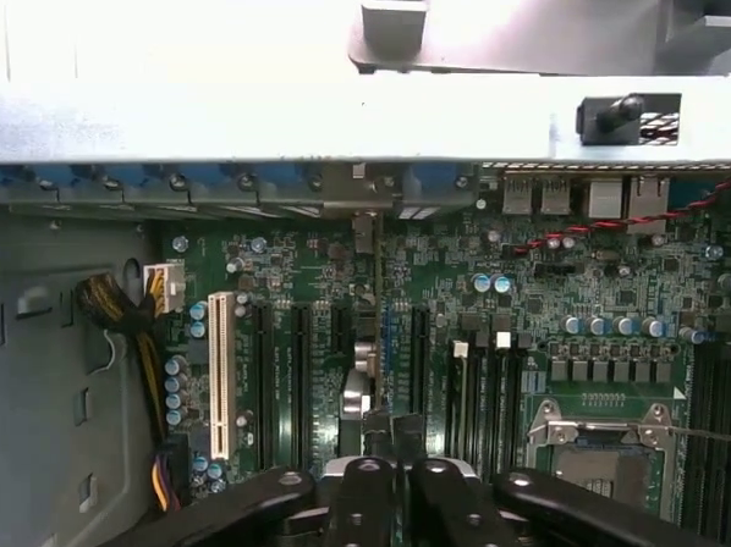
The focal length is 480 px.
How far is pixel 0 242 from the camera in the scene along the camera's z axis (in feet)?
0.505

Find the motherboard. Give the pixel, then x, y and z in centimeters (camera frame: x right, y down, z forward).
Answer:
[583,289], at (11.0, 0.8, 24.2)

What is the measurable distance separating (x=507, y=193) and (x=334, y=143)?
14.9 centimetres

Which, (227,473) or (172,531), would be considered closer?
(172,531)

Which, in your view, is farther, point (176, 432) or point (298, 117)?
point (176, 432)

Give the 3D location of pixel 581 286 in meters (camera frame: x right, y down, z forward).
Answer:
(0.109, 0.007, 0.242)

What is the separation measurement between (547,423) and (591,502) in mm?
166

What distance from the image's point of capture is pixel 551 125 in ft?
0.308

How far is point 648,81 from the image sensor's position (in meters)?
0.094

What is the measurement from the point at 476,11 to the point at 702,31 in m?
0.103

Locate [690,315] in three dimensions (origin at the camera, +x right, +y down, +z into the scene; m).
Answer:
(0.162, 0.021, 0.239)

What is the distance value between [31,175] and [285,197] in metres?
0.075

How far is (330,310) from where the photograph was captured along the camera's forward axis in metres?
0.243

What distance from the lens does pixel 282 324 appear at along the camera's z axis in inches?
9.84

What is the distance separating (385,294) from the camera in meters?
0.247

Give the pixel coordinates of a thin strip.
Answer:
(359, 352)

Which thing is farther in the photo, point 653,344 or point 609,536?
point 653,344

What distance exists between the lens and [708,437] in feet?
0.792

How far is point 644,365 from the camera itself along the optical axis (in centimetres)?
23.6
